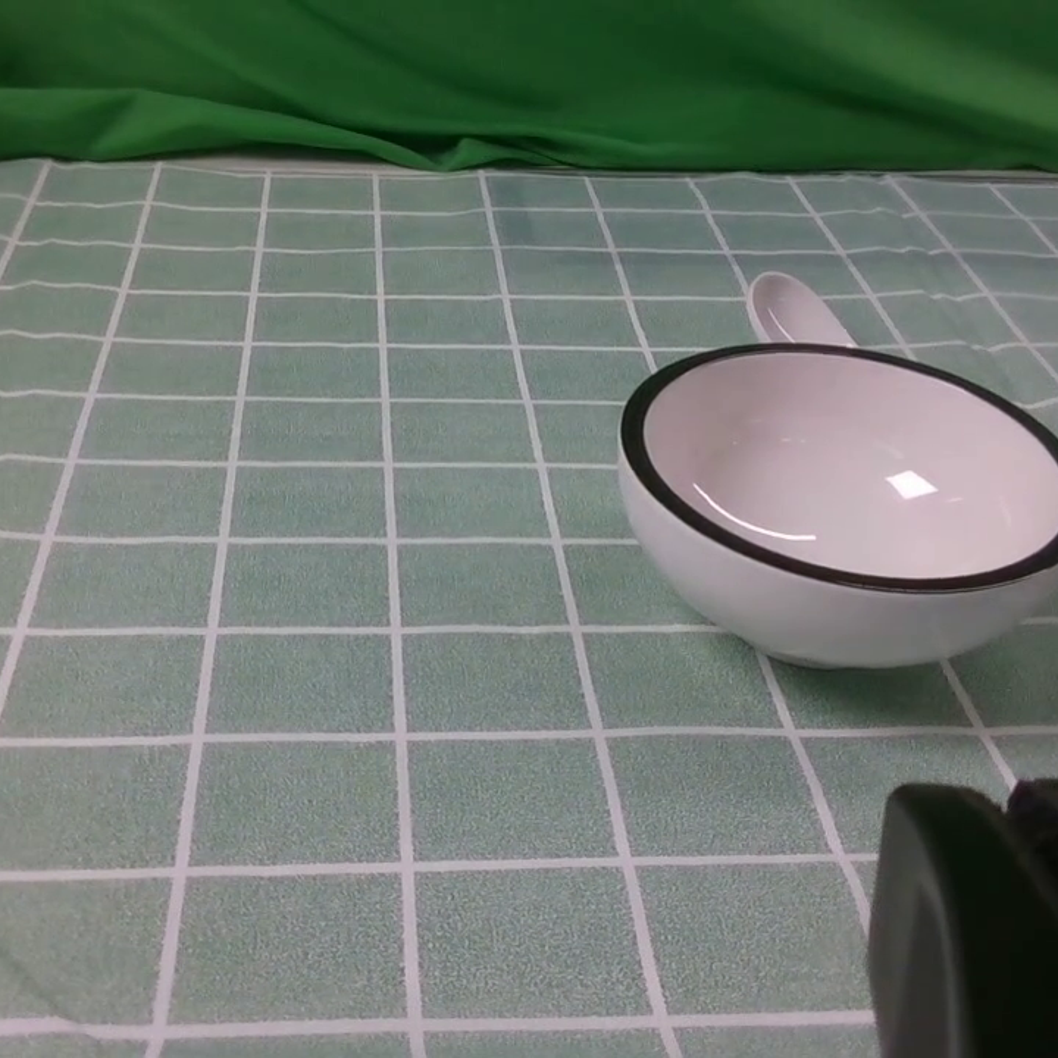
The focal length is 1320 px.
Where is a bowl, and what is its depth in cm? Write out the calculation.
Location: (858, 504)
Endpoints: (639, 386), (1034, 610)
Span in pixels = √((1034 − 639)² + (610 − 386)²) = 454 px
True span ≈ 11.3 cm
Depth = focal length × true span ÷ span in pixels = 1320 × 11.3 ÷ 454 = 32.9 cm
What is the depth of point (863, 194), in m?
0.605
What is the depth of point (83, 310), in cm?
48.1
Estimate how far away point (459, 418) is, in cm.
43.7
